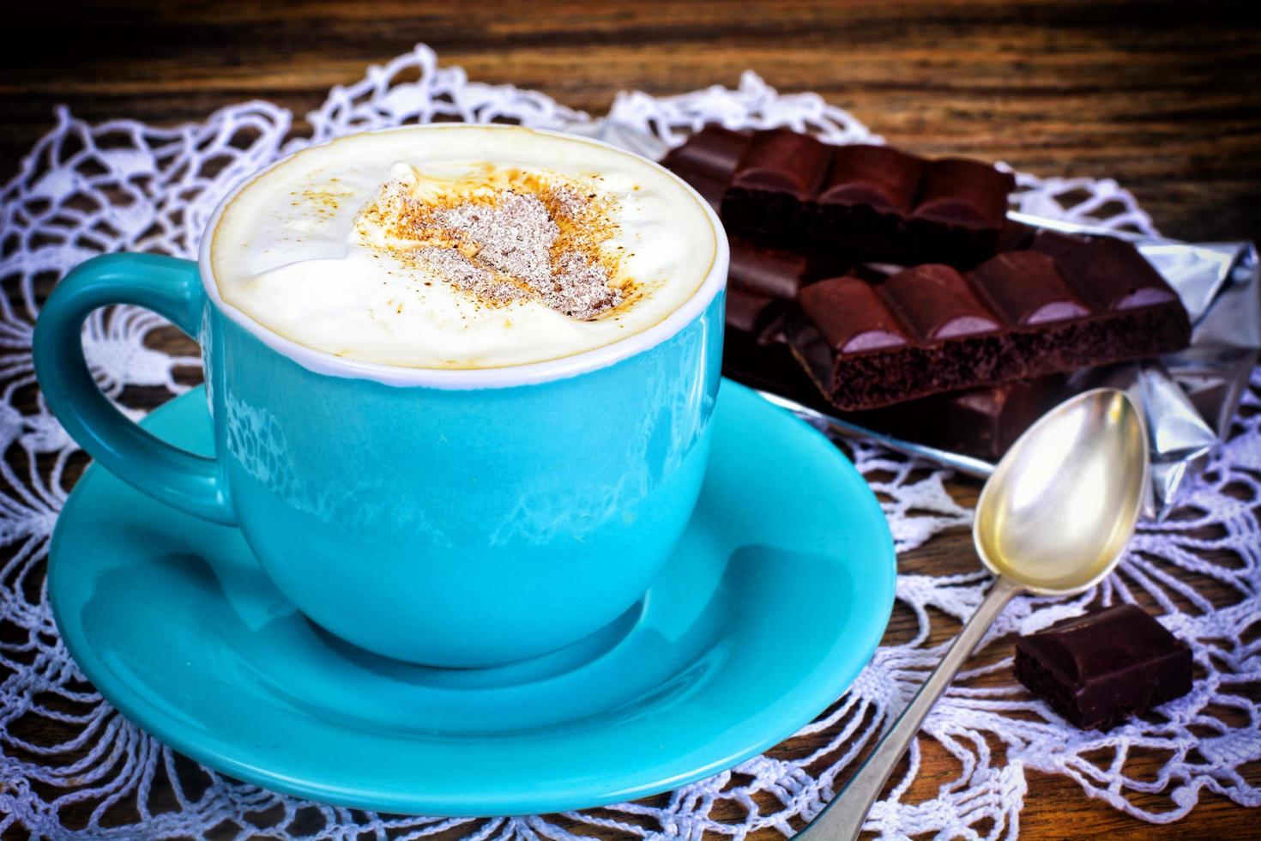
The blue saucer — how long is it in m? Answer: Roughly 0.132 m.
I'm curious how wide the spoon bowl @ [1065, 494] is. Report lengths in m. Answer: Maybe 0.029 m.
Would you mind estimating how wide the blue coffee cup is in m? Answer: I'd estimate 0.084 m.
How far are the broken chocolate piece @ [1105, 666] and the blue coffee cup @ [418, 464] from each other in m? Answer: Roughly 0.126 m.
What is the true length of the cappuccino, not its size in pixels in m? Answer: Roughly 0.082 m.
What's the distance from my viewpoint to the blue saucer in m? Answer: That's 0.317 m.
